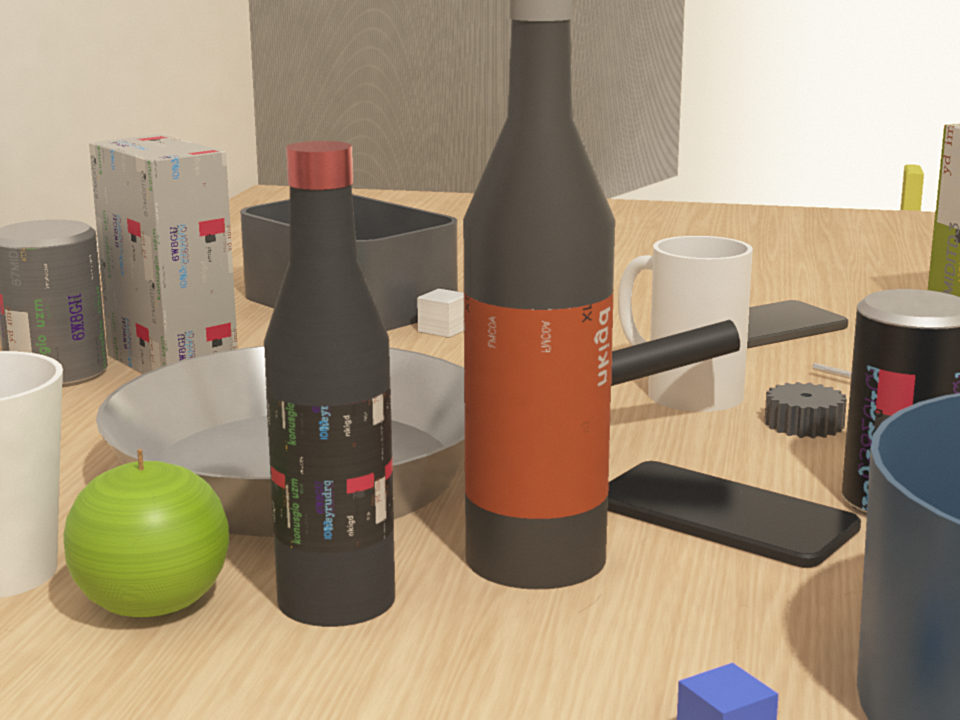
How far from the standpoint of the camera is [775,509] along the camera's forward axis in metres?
0.81

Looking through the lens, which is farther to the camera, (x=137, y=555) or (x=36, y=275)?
(x=36, y=275)

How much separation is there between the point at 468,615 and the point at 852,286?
701 mm

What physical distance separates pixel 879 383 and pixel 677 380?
21.0 centimetres

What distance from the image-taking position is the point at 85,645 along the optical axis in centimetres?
68.5

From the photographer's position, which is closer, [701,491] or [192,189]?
[701,491]

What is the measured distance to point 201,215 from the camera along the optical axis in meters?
1.02

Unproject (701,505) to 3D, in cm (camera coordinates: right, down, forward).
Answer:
(12.6, 8.3, 81.8)

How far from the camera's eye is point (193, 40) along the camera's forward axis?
1.53 m

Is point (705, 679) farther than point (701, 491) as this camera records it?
No

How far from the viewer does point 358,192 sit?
169.7cm

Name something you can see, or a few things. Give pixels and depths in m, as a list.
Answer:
- mug (690,308): 0.966 m
- cube (441,313): 1.146 m

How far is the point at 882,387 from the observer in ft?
2.60

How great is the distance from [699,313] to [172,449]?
35.9 centimetres

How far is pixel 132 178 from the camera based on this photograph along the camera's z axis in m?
1.01

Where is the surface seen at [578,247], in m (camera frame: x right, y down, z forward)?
(0.047, -0.054, 0.686)

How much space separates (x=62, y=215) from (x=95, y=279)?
0.26 m

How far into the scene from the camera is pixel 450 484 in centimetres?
86.4
